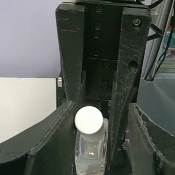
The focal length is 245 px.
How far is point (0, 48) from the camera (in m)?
0.766
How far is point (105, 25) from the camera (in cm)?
19.9
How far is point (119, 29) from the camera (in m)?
0.200
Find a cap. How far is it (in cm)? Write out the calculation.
Pixel: (89, 120)
Endpoints: (78, 130), (98, 110)
Span in pixels = √((98 − 78)² + (130 − 110)²) = 28 px
Actual span ≈ 1.5 cm
Distance = focal length × actual span / span in pixels = 245 × 1.5 / 28 = 13.1 cm
